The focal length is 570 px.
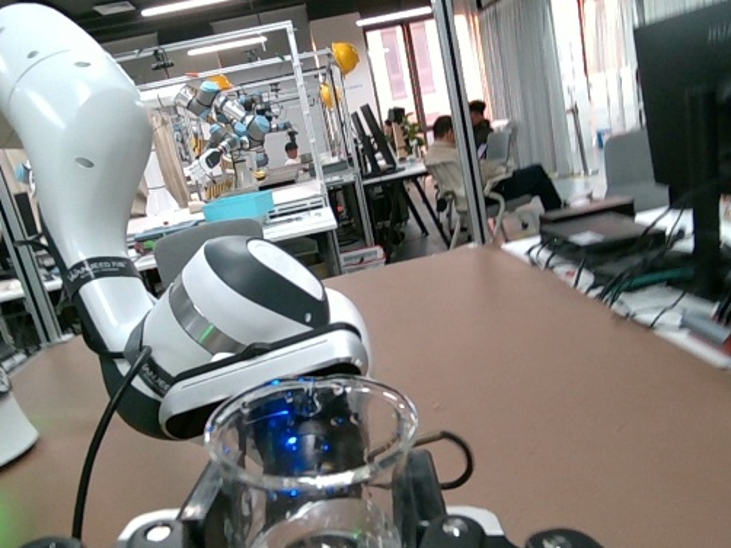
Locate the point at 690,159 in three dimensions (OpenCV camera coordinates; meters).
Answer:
(0.518, -0.182, 0.894)

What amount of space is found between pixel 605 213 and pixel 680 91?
446 mm

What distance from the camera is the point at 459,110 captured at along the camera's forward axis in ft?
4.592

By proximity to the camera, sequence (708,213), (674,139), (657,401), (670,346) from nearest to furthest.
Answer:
(657,401) → (670,346) → (708,213) → (674,139)

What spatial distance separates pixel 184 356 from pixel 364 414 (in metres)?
0.324

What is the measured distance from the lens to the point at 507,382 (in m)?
0.753

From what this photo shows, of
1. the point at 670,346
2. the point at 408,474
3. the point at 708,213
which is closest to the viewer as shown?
the point at 408,474

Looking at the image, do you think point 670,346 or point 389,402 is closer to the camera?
point 389,402

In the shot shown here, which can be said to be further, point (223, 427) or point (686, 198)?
point (686, 198)

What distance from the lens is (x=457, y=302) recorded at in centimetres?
110.2

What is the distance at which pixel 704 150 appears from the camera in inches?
34.31

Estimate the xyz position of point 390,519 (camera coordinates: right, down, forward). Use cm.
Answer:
(0.6, 5.9, 13.5)

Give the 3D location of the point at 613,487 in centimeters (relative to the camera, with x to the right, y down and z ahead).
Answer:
(23.0, 19.8, 52.2)

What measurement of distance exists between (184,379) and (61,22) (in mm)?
380

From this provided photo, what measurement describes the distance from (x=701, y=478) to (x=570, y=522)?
131mm

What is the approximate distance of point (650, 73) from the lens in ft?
3.429

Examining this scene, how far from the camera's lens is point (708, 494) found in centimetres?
49.1

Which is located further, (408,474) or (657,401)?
(657,401)

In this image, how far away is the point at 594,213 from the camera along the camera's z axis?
4.614ft

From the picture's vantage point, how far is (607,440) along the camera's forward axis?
0.590 metres

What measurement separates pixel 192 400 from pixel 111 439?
492mm

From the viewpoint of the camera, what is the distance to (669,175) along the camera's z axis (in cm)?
107.7

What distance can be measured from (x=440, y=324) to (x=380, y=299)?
23.9cm
